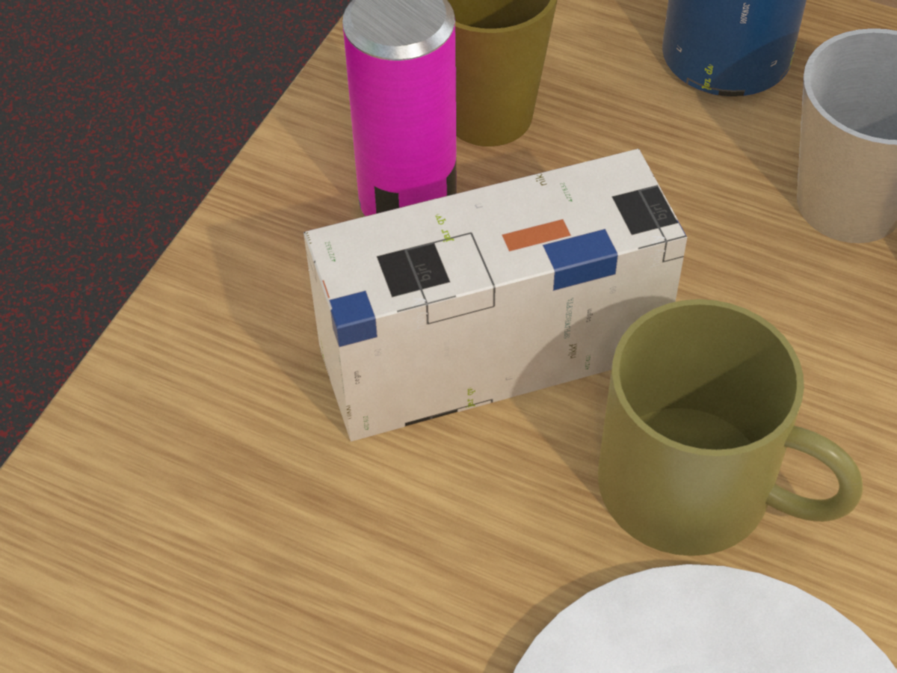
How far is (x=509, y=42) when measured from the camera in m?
0.750

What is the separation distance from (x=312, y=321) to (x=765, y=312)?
9.15 inches

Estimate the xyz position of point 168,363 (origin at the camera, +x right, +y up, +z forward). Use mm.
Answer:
(-141, -13, 738)

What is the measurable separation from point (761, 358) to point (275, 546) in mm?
237

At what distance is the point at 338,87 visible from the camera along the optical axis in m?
0.852

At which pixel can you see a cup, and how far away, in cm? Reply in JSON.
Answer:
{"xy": [844, 157], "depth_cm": 72.2}

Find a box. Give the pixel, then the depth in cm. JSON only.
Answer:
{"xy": [489, 290], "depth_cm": 64.8}

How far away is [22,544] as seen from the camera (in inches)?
26.72

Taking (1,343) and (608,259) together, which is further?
(1,343)

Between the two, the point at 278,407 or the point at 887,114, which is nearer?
the point at 278,407

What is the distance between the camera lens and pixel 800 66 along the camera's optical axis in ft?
2.817

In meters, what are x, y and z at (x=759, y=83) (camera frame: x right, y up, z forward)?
(0.176, 0.143, 0.831)

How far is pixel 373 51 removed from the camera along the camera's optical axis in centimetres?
68.1

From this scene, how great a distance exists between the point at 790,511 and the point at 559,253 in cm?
15.5

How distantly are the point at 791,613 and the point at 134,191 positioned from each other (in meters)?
1.494

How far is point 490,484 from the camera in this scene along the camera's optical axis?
69.4cm

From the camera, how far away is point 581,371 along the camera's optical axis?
0.724 meters

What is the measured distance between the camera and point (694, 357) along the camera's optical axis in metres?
0.679
